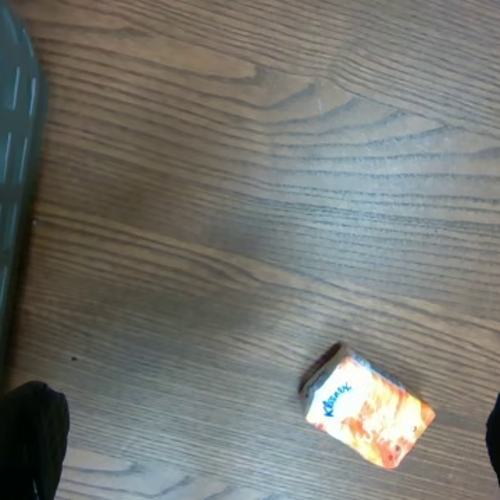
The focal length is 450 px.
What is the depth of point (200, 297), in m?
0.307
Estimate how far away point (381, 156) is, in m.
0.302
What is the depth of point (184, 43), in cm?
28.8
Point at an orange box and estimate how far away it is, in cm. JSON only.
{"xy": [361, 407], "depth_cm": 29.4}
